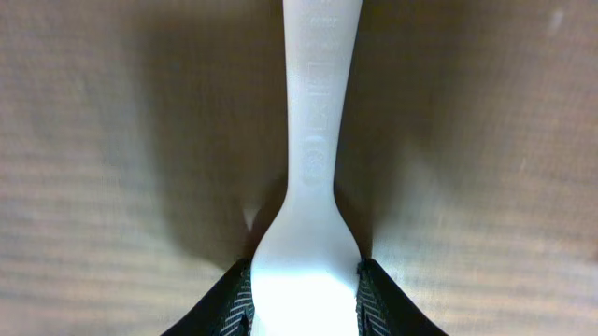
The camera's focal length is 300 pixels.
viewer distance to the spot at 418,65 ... 7.3 cm
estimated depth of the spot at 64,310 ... 9.9 cm
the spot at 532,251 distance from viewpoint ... 9.6 cm
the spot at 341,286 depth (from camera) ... 8.8 cm
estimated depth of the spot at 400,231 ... 9.1 cm
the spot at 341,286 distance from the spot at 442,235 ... 3.5 cm
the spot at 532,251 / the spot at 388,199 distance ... 5.3 cm
